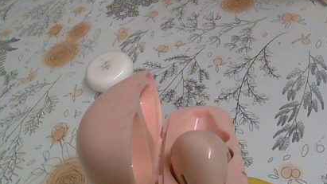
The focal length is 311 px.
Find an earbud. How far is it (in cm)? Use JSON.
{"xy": [201, 163], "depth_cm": 6.5}
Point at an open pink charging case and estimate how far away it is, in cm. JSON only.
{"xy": [121, 143], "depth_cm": 6.1}
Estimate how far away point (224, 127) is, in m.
0.091
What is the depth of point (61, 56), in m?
0.368
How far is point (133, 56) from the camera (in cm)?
34.4
